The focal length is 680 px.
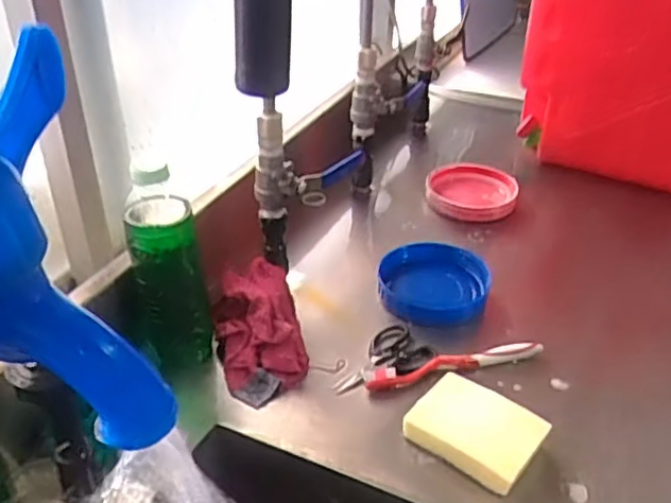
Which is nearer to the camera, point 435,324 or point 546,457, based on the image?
point 546,457

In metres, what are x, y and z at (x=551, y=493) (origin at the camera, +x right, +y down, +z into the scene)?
(0.174, 0.195, 0.551)

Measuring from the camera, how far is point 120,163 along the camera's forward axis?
72.2cm

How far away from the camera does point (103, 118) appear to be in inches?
27.24

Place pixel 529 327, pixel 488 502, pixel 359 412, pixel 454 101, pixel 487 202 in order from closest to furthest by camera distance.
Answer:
pixel 488 502
pixel 359 412
pixel 529 327
pixel 487 202
pixel 454 101

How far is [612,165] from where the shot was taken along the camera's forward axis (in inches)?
37.18

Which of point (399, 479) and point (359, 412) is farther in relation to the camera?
point (359, 412)

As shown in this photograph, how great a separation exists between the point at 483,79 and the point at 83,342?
150.7 cm

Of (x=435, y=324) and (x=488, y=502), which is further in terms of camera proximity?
(x=435, y=324)

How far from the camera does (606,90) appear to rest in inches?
35.84

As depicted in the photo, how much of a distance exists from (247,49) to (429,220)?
2.327 feet

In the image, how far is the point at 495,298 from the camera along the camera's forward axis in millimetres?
740

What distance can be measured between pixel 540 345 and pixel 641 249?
265 millimetres

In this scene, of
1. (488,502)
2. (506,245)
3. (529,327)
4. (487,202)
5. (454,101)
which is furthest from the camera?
(454,101)

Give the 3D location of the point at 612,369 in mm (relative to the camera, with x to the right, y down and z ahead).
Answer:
(276, 118, 681)

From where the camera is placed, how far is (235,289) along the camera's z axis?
698mm

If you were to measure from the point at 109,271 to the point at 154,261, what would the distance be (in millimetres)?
45

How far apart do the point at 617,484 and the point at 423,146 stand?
2.318ft

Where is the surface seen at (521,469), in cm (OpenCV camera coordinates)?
(14.7, 17.2, 54.0)

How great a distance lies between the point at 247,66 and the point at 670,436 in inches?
21.49

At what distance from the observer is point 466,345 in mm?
682

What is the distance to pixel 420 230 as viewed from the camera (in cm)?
89.3

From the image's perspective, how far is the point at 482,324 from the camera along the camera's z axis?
27.71 inches
